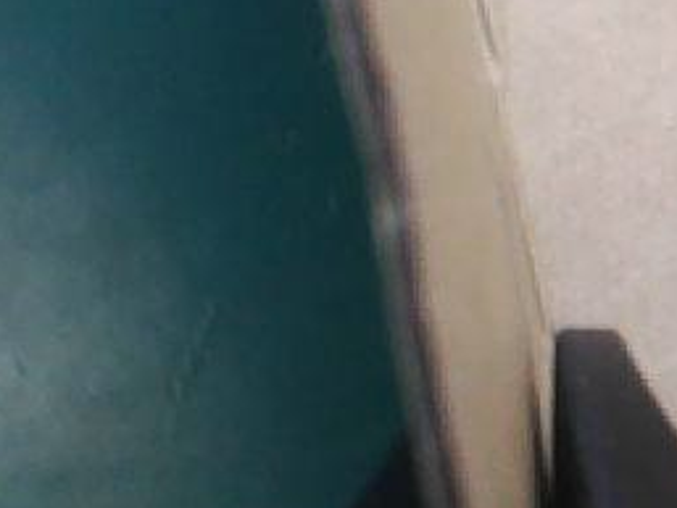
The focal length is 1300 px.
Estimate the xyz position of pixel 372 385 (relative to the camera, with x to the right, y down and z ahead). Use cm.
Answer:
(0.6, 2.1, 21.3)

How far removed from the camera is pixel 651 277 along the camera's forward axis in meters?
0.207

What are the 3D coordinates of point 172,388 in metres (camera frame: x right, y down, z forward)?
(-0.025, 0.020, 0.214)

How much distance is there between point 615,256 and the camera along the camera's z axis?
0.675 feet

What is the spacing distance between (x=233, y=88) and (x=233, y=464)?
0.061 m

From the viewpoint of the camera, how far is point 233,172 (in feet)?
0.666

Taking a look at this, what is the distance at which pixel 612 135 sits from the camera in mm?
200

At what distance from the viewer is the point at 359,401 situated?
214 millimetres

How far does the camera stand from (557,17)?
0.194m

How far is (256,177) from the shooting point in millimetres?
203

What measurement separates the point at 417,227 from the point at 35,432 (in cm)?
6.7

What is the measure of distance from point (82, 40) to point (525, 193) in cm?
7.0

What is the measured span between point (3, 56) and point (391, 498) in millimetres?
128

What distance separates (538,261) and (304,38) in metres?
0.051

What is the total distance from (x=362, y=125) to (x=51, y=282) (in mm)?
53

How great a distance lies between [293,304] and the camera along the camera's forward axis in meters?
0.209

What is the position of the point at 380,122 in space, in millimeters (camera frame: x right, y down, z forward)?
(6, -20, 200)

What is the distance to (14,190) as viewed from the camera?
0.671 feet
